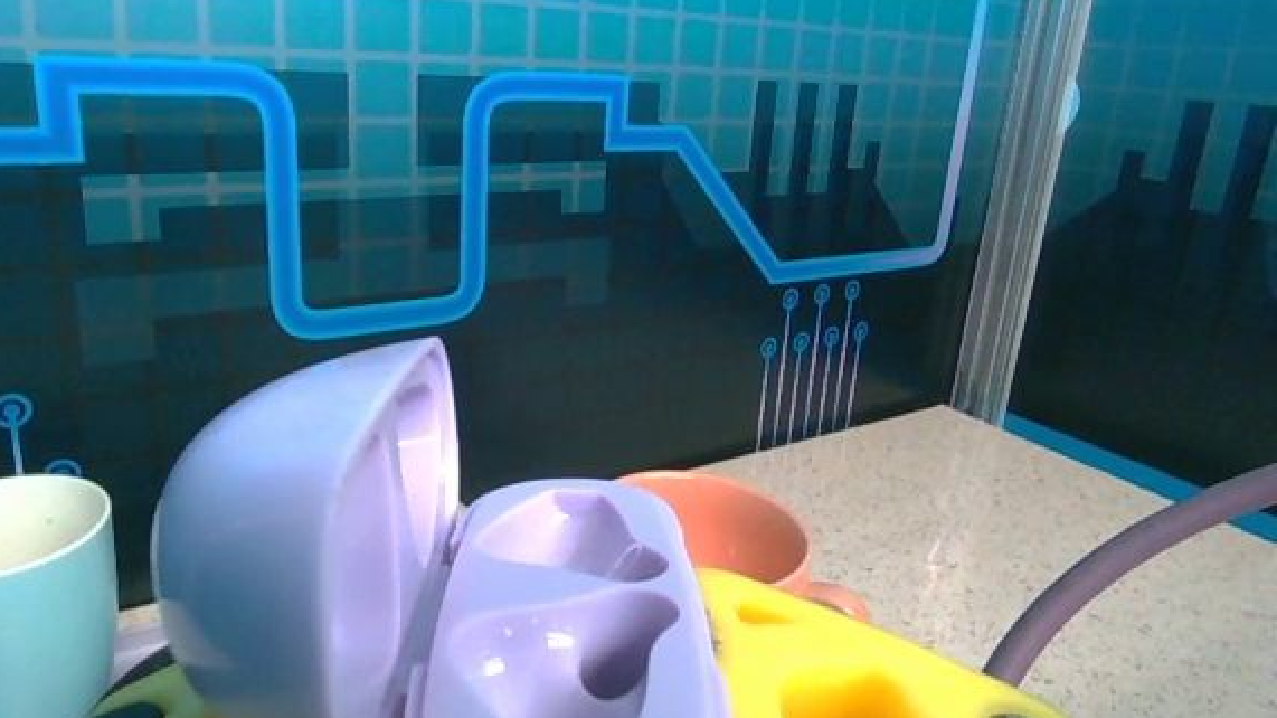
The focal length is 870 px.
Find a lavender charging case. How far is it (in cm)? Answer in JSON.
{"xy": [519, 636], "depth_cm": 6.3}
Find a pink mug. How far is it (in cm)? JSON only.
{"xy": [736, 528], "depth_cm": 48.5}
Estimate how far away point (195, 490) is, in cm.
5.3
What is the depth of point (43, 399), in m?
0.43
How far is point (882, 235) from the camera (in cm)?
74.5
